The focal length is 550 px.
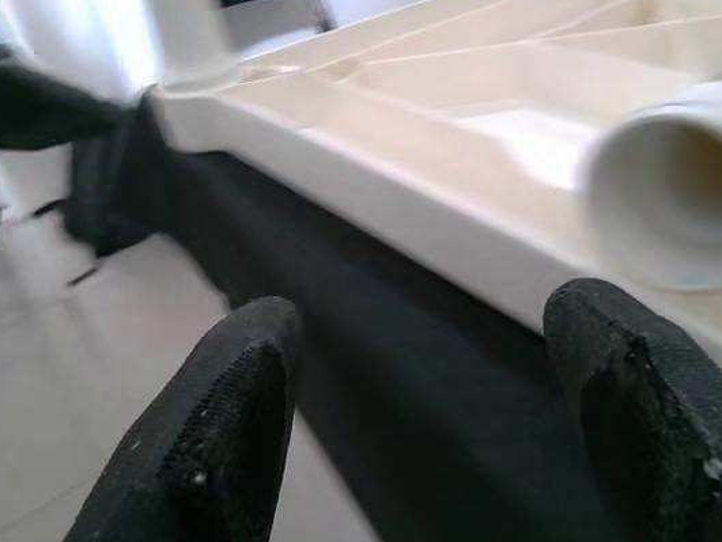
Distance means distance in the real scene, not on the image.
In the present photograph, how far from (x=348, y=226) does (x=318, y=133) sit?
4.8 centimetres

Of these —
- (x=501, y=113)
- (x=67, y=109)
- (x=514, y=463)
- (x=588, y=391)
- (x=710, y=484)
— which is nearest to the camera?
(x=710, y=484)

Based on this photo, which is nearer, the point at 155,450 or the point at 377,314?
the point at 155,450

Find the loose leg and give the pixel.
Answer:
(681, 189)

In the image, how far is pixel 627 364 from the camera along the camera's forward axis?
7.1 centimetres

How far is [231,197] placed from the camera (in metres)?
0.288

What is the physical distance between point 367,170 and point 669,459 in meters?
0.179

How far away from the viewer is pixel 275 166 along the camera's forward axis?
0.969 ft

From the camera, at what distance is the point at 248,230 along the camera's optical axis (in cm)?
27.0

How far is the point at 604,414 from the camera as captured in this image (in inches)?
3.02

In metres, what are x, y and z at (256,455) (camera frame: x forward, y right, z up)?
(0.075, -0.014, -0.024)

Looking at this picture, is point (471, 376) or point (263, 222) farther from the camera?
point (263, 222)

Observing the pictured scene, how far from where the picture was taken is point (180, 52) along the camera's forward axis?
1.121ft

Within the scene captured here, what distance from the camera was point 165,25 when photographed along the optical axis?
0.334 meters

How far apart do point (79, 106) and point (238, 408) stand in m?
0.201

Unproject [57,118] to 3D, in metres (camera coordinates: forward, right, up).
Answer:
(0.222, -0.121, 0.061)

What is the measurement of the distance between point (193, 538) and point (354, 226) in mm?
190

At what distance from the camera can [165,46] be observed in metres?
0.340
